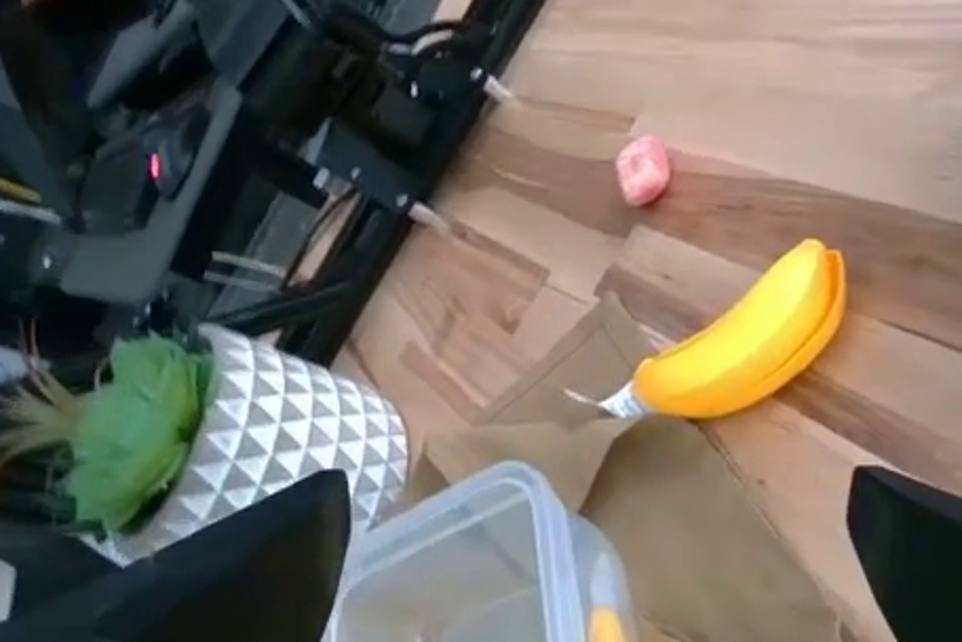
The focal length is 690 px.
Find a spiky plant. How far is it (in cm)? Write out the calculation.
Pixel: (119, 429)
Edge pixels: (65, 498), (131, 340)
Apparent span = √((131 − 65)² + (498 − 340)²) = 171 px
Real span ≈ 8.4 cm
Distance = focal length × real span ÷ apparent span = 690 × 8.4 ÷ 171 = 33.9 cm
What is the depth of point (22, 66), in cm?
21.6
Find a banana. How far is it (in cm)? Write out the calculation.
Pixel: (733, 364)
Edge pixels: (659, 413), (845, 273)
Apparent span = √((845 − 659)² + (413 − 273)²) = 233 px
Real span ≈ 8.8 cm
Distance = focal length × real span ÷ apparent span = 690 × 8.8 ÷ 233 = 26.1 cm
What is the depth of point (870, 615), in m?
0.221
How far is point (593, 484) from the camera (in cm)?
30.7
